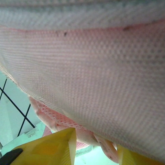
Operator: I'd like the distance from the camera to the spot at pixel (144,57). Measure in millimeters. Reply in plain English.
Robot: Looks like 47 millimetres.
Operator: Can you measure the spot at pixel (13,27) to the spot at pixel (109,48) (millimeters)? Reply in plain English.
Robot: About 51 millimetres apart.
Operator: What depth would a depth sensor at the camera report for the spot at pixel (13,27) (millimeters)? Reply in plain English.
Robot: It's roughly 71 millimetres from the lens.
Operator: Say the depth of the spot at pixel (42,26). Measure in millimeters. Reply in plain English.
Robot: About 61 millimetres from the camera.
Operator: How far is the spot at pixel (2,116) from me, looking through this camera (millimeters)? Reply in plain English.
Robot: It's roughly 310 millimetres from the lens.
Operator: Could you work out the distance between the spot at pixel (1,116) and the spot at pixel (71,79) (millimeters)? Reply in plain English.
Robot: Roughly 310 millimetres in a straight line.
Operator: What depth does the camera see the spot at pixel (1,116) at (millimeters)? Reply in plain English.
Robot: That's 311 millimetres.
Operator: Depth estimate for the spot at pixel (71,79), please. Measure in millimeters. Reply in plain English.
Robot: 65 millimetres, roughly.
